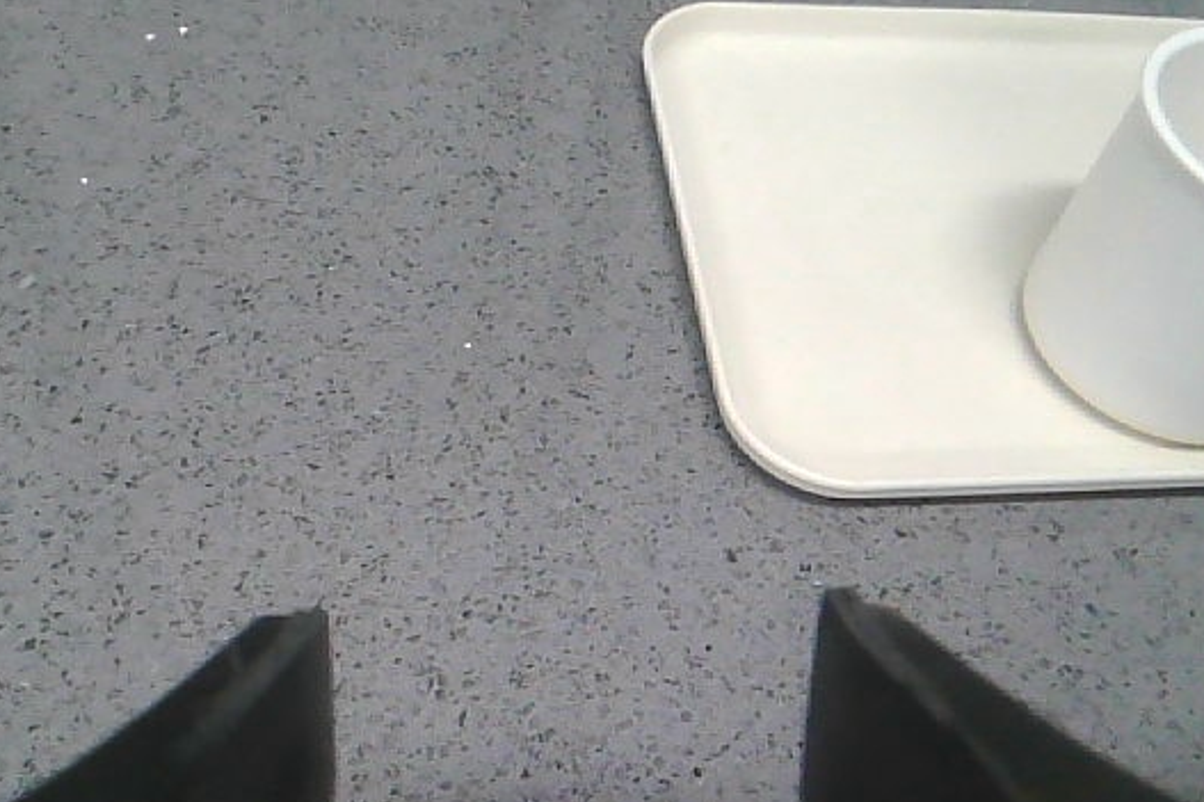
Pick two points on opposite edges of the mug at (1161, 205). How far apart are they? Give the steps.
Actual size ≈ 11.1 cm
Edge pixels: (1161, 44), (1161, 437)
Size in pixels = 437 - 44 = 393 px
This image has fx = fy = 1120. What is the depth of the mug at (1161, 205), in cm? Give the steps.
Distance = focal length * actual size / size in pixels = 1120 * 11.1 / 393 = 31.6 cm
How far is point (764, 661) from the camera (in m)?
0.285
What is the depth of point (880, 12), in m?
0.438
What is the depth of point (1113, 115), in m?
0.433
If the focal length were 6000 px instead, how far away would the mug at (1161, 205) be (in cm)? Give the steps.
Distance = focal length * actual size / size in pixels = 6000 * 11.1 / 393 = 169.5 cm
